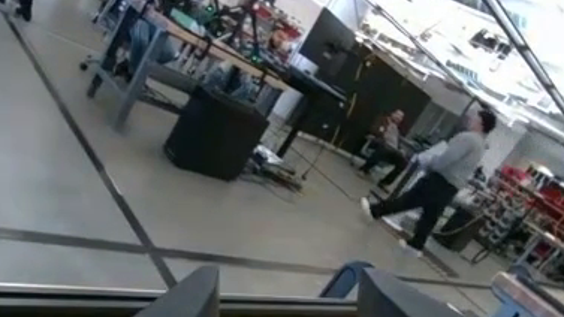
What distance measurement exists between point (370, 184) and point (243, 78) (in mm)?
1988

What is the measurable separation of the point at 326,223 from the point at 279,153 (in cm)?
92.4

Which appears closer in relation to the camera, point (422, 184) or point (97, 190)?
point (97, 190)

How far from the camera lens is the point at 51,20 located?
411.7 cm

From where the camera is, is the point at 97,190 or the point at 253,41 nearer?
the point at 97,190

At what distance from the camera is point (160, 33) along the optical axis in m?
2.91

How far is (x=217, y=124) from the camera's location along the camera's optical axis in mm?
3099

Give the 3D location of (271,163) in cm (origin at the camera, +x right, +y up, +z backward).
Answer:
(-9.1, -4.9, -392.4)

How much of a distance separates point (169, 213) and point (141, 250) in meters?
0.47

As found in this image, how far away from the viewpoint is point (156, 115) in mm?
3718

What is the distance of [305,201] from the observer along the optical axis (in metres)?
3.79

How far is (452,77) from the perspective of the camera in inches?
190.49

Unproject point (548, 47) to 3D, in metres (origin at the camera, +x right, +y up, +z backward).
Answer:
(2.463, 1.021, -4.746)

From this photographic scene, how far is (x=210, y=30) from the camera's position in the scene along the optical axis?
3.02 meters

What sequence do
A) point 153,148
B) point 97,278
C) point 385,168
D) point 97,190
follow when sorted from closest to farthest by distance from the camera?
1. point 97,278
2. point 97,190
3. point 153,148
4. point 385,168

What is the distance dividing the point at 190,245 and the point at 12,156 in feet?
2.88

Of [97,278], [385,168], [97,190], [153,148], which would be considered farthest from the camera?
[385,168]

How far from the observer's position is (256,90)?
3.49 m

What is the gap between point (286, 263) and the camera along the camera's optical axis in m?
2.60

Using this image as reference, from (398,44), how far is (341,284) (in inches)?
182.21

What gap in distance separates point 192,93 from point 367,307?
3.10m

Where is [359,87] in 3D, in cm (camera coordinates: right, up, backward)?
(66.1, 60.2, -430.8)

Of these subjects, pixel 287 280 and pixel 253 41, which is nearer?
pixel 287 280
